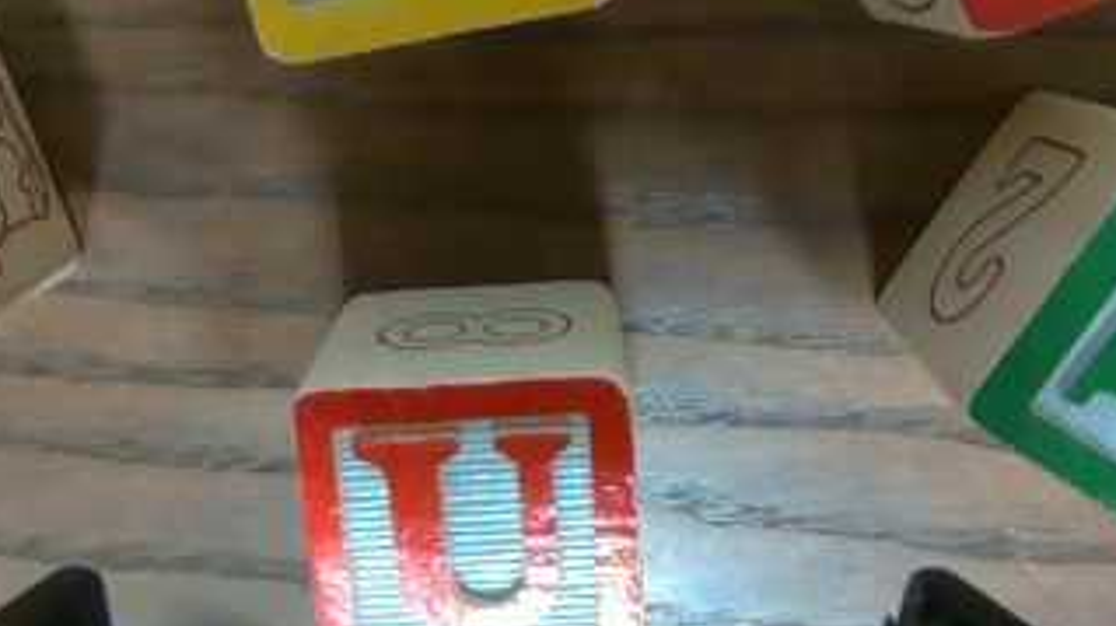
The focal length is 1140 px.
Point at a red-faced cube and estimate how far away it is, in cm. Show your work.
Pixel: (463, 403)
Endpoints: (304, 494), (632, 474)
Span in pixels = √((632 − 304)² + (494 − 474)²) = 329 px
True span ≈ 2.9 cm
Distance = focal length × true span / span in pixels = 1140 × 2.9 / 329 = 10.0 cm
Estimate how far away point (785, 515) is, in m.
0.13
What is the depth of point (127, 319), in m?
0.13
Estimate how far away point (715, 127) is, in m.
0.12
